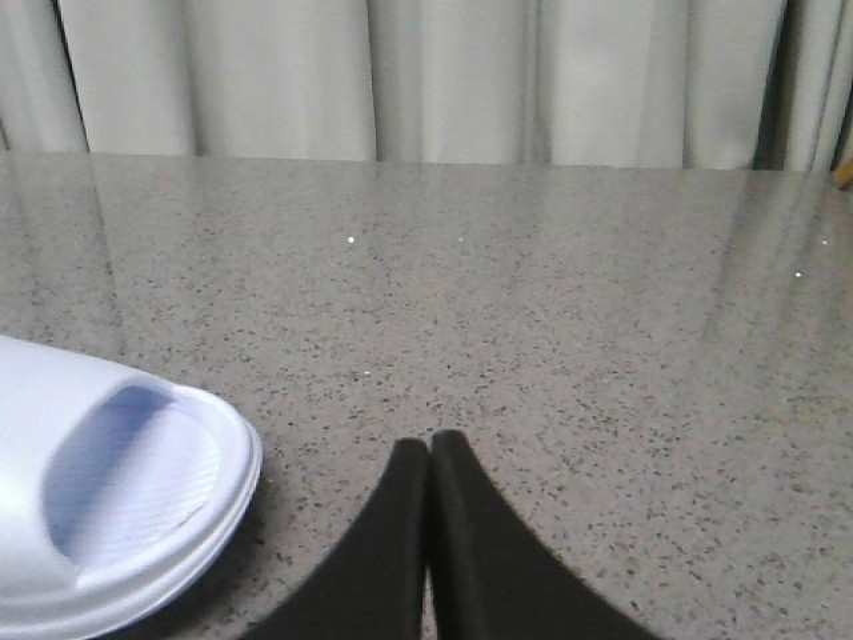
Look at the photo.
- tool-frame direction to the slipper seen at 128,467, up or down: down
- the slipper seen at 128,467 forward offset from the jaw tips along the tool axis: 7.5 cm
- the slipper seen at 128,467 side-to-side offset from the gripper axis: left by 9.3 cm
